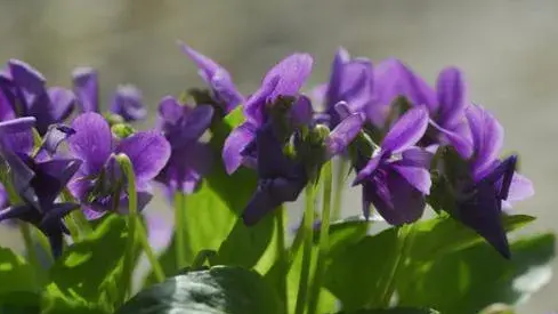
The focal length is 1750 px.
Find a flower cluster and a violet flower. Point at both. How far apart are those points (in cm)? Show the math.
Flower cluster: at (266, 139), depth ≈ 26.0 cm
Violet flower: at (484, 177), depth ≈ 26.8 cm
Difference across the image ≈ 3.4 cm
Depth difference = 26.8 − 26.0 = 0.8 cm
Total distance = √(difference across the image² + depth difference²) = √(3.4² + 0.8²) = 3.5 cm
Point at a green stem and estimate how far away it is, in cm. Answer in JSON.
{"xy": [322, 242], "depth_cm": 27.2}
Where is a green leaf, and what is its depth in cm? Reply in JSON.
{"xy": [212, 313], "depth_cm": 25.2}
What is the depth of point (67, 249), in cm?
26.8
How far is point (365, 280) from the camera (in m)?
0.288
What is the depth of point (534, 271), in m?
0.305
